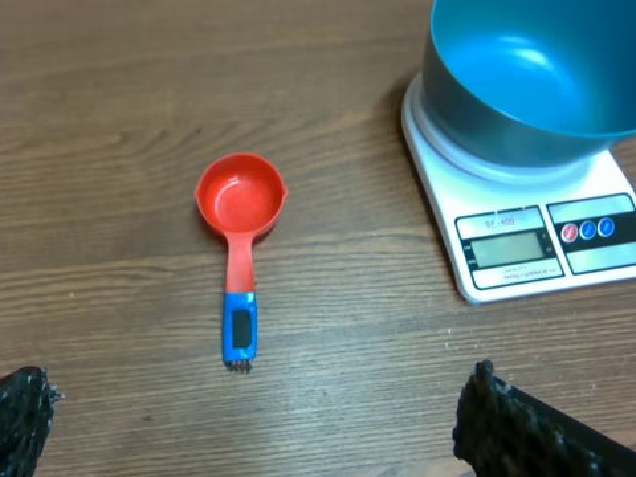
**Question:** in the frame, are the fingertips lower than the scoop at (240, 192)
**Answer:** Yes.

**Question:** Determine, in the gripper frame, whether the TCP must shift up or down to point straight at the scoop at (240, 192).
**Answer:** For pointing at the scoop at (240, 192), the required vertical shift in the gripper's frame is down.

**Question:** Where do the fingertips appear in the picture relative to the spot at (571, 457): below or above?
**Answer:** The fingertips appear above the spot at (571, 457) in the picture.

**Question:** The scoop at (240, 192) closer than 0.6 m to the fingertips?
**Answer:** yes

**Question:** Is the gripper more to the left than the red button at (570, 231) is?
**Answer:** yes

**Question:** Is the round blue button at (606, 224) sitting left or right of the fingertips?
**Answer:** Right, that's it.

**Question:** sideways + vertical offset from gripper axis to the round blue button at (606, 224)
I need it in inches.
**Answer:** Go 10.2 in to the right and 2.3 in down.

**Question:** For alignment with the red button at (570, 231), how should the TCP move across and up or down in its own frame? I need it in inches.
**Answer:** The in-plane displacement from the gripper axis to the red button at (570, 231) amounts to 9.0 in to the right and 2.4 in down.

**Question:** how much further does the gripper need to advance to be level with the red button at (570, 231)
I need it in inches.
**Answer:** The red button at (570, 231): 8.5 in.

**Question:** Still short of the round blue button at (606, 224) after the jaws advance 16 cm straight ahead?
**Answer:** yes

